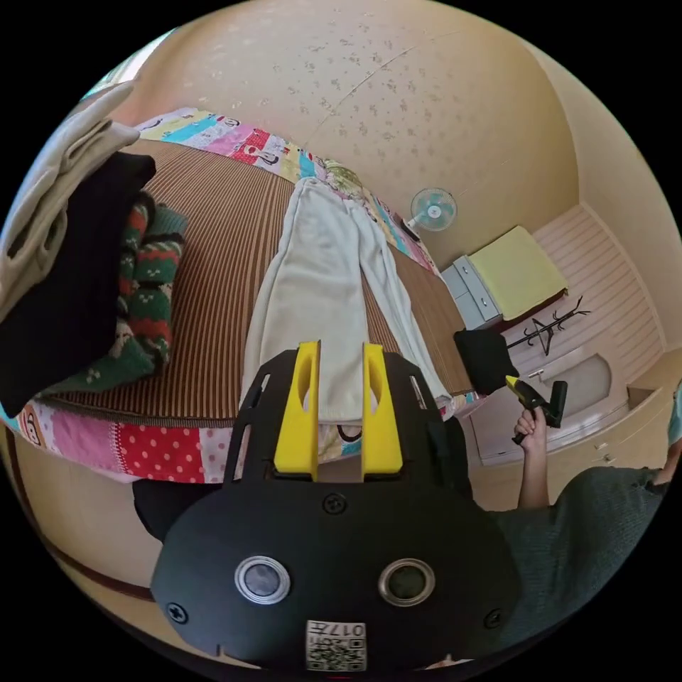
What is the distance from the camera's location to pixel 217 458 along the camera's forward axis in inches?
9.93

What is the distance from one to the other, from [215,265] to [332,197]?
2.745ft

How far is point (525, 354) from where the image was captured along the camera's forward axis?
7.410 ft

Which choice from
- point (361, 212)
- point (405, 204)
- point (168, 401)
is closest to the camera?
point (168, 401)

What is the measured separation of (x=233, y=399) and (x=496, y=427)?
12.405 feet

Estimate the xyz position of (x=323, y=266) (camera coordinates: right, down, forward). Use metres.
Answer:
(-0.068, -0.247, 0.582)

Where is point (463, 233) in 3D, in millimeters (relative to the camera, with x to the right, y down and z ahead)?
(1639, -1574, 2226)

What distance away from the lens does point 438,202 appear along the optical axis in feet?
4.90

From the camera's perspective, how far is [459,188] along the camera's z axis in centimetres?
162.7

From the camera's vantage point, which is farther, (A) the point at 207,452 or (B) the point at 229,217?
(B) the point at 229,217

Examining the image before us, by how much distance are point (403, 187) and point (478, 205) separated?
110.1 centimetres

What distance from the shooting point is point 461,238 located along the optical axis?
230.7 cm

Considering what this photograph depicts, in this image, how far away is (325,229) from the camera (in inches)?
27.62

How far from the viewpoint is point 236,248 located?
427mm

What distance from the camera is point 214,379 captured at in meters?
0.29

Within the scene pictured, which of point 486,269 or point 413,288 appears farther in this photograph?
point 486,269

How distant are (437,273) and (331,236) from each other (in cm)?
142.8

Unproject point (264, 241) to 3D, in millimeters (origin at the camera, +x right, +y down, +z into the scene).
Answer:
(-232, -300, 499)

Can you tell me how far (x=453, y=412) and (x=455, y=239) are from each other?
2.58m

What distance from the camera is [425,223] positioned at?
1717mm

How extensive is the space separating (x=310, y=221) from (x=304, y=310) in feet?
1.44

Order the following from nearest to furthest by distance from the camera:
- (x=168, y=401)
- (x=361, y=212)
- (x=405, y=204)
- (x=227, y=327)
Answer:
(x=168, y=401) → (x=227, y=327) → (x=361, y=212) → (x=405, y=204)

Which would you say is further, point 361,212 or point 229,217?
point 361,212
